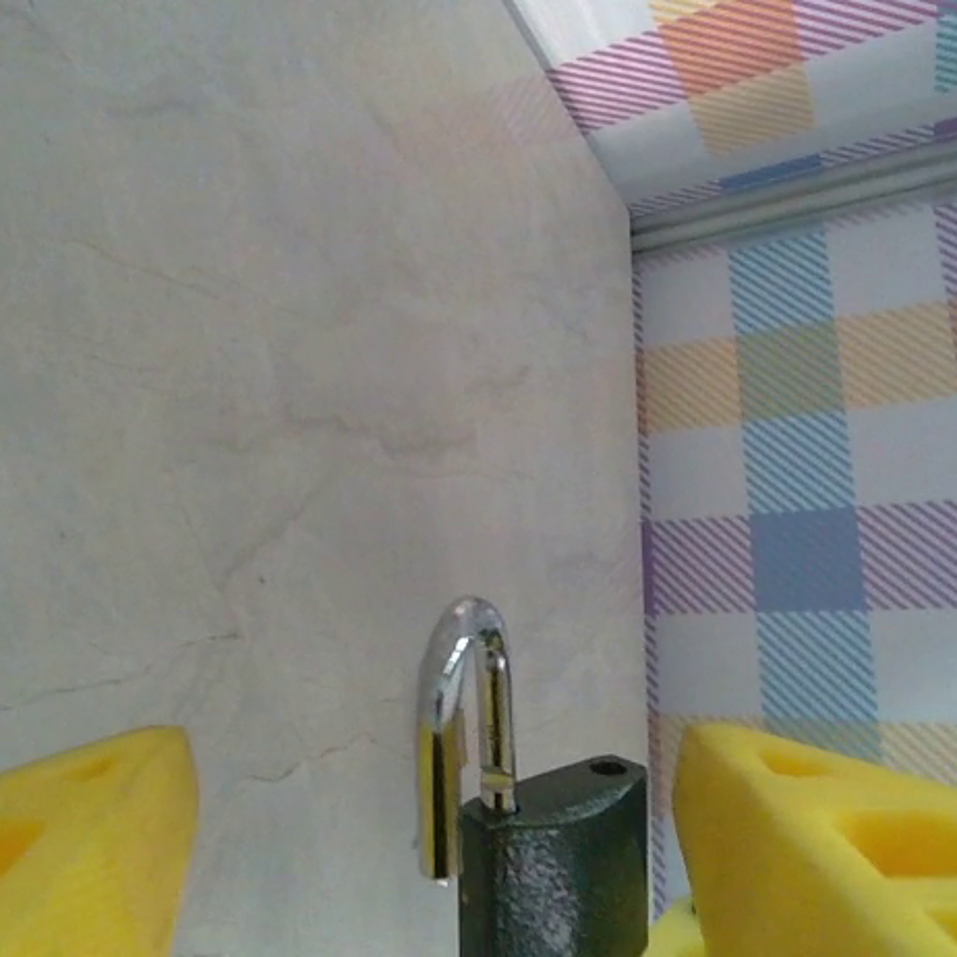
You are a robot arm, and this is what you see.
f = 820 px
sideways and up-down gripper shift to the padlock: 14 mm to the right / 20 mm down
